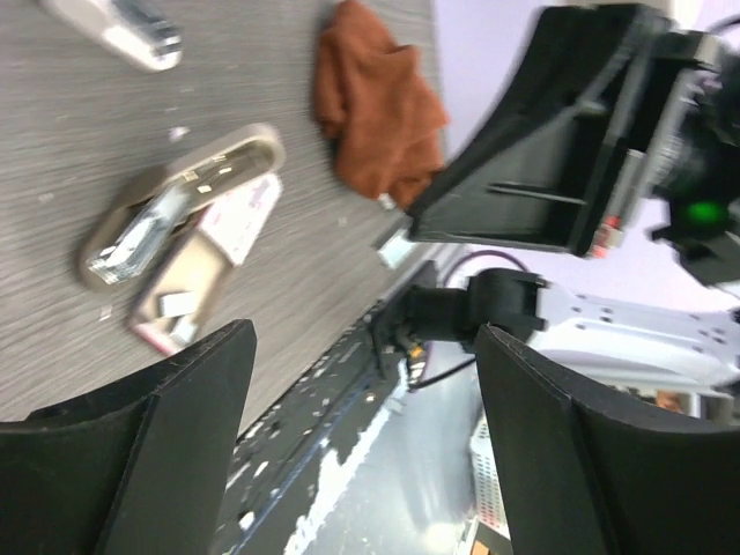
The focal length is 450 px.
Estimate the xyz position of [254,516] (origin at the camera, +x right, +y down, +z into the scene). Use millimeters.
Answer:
(-79, 162, 309)

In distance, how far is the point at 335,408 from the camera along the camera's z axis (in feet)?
1.324

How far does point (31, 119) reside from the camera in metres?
0.187

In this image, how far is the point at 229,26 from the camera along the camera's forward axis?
0.288 metres

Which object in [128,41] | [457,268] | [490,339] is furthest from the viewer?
[457,268]

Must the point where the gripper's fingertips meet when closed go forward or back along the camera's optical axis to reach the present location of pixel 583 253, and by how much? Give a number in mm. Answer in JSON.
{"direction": "forward", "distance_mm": 52}

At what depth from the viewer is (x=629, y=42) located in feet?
0.559

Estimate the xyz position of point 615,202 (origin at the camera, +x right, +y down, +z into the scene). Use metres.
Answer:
(0.105, -0.033, 0.192)

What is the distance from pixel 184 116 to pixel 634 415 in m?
0.263

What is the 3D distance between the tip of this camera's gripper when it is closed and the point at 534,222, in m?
0.103

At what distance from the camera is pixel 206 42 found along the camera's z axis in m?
0.270

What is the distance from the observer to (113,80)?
219mm

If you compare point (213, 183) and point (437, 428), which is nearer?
point (213, 183)

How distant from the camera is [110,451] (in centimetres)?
6.6

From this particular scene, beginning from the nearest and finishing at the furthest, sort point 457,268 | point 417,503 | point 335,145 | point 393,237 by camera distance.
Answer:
point 393,237 < point 335,145 < point 417,503 < point 457,268

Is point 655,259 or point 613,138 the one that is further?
point 655,259

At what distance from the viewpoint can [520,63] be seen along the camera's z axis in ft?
0.657

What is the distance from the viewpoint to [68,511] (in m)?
0.061

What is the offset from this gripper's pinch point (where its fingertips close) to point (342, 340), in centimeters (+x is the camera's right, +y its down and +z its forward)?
(-2.3, 3.9, 26.7)

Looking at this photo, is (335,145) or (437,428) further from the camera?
(437,428)

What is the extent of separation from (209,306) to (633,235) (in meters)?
0.637

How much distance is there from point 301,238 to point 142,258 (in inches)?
6.06

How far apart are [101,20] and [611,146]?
8.94 inches

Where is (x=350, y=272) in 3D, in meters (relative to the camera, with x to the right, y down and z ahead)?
(-0.018, -0.007, 0.430)

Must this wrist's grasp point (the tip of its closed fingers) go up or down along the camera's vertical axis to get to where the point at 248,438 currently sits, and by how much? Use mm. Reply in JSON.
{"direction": "down", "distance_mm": 90}

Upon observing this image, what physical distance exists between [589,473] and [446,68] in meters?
0.709

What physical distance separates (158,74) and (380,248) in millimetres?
167
